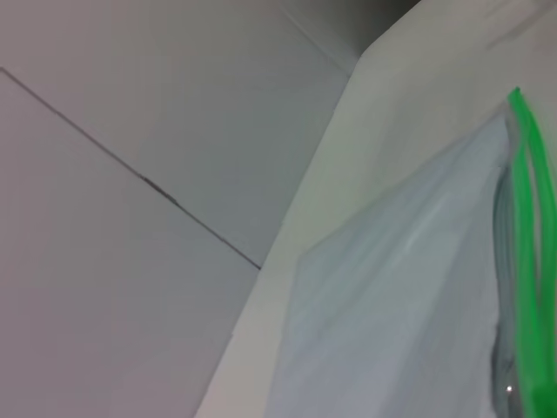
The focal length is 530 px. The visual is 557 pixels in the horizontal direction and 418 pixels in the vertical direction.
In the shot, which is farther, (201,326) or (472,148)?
(201,326)

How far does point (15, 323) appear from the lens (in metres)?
0.43

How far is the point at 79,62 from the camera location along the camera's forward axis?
1.822ft

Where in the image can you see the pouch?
[409, 295]

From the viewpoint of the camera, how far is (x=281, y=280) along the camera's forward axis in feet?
1.71

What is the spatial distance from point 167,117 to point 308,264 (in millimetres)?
236

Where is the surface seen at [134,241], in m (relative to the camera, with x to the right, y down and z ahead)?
(-0.133, 0.029, 0.510)

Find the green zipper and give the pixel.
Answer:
[530, 243]

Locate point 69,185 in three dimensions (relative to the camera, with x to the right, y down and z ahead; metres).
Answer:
(-0.189, -0.024, 0.495)

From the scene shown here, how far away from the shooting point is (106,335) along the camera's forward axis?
1.530 ft

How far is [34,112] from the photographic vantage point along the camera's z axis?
50.5cm

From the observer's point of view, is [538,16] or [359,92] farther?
[359,92]

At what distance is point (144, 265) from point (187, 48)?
0.950ft

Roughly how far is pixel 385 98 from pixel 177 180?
25.9 centimetres

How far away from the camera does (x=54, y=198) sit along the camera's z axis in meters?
0.48

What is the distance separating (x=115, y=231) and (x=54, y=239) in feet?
0.18

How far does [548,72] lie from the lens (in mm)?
367

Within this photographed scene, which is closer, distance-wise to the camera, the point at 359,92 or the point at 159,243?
the point at 159,243

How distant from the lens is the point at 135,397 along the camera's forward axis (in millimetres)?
461
